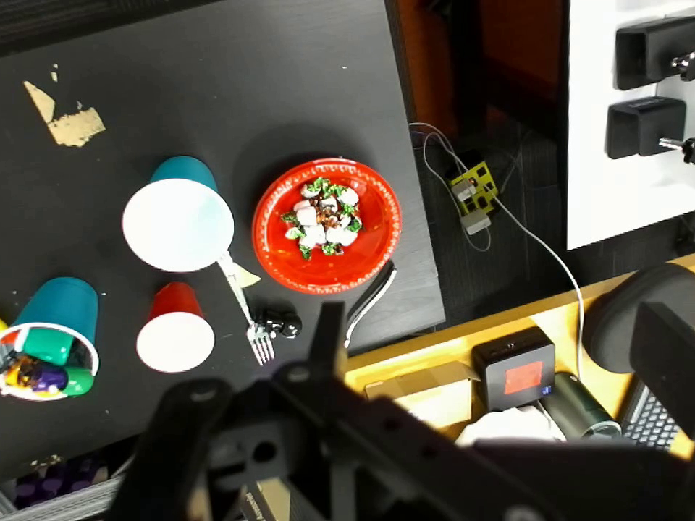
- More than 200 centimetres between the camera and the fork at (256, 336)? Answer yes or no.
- No
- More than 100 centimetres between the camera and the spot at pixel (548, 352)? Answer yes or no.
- No
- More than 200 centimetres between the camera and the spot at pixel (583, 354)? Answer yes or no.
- No
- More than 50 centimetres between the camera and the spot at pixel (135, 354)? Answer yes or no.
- Yes
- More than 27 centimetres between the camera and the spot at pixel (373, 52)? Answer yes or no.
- Yes
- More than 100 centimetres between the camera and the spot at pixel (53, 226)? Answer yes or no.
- No
